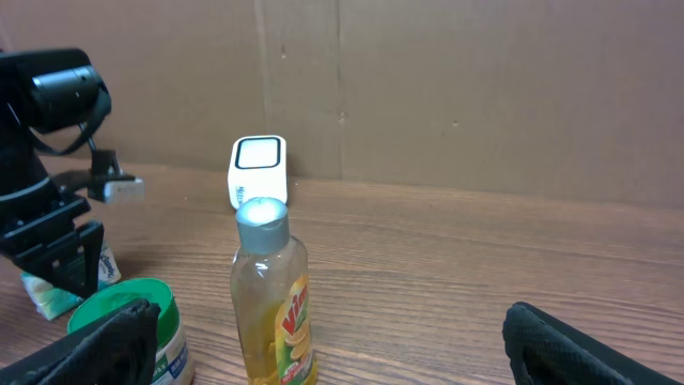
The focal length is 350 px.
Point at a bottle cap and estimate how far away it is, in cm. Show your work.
Location: (262, 212)
Opposite edges: (260, 198), (265, 254)
Apparent span = sqrt((265 - 260)^2 + (254 - 198)^2) = 56 px
Real span: about 3.4 cm
Distance = focal length * real span / apparent span = 350 * 3.4 / 56 = 21.2 cm
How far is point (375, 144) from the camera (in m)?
0.61
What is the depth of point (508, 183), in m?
0.58
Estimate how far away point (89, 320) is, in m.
0.23
